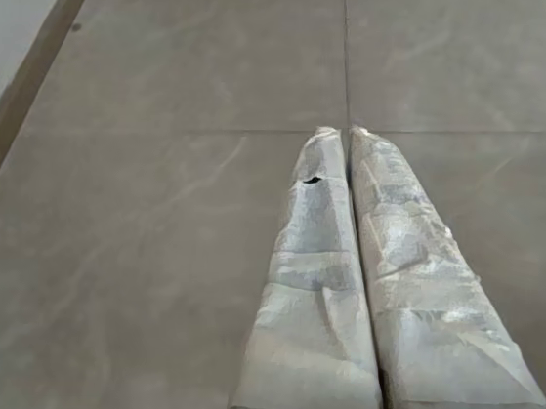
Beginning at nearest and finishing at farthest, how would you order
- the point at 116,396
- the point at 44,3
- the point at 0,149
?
the point at 116,396, the point at 0,149, the point at 44,3

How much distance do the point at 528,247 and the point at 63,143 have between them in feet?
2.605

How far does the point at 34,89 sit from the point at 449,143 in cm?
78.2

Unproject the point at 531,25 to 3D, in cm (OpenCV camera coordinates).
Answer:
(55.1, -38.1, 132.9)

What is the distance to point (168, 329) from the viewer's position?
875 millimetres

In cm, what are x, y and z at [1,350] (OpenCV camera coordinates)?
(-36.2, 19.5, 86.6)

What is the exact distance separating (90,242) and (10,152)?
0.898 feet

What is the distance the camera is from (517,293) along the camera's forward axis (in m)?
0.888

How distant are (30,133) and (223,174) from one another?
0.374 meters

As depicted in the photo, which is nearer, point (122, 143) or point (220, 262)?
point (220, 262)

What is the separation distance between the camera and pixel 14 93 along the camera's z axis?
115.3 cm

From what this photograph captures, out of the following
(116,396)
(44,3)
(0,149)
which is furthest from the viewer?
(44,3)

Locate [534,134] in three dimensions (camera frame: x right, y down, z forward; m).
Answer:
(0.460, -0.124, 1.104)

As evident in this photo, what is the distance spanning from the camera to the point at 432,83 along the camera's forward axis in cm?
121.0

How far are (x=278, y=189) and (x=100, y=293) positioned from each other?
0.303m

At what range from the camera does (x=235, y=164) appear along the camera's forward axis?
1.084 meters

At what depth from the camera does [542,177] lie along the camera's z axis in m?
1.035

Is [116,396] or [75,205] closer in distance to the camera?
[116,396]

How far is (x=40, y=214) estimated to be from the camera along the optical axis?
1026 millimetres

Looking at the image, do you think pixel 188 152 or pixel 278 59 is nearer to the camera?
pixel 188 152

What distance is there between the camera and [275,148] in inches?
43.53

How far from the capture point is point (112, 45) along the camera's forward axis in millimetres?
1340

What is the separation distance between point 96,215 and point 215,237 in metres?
0.200
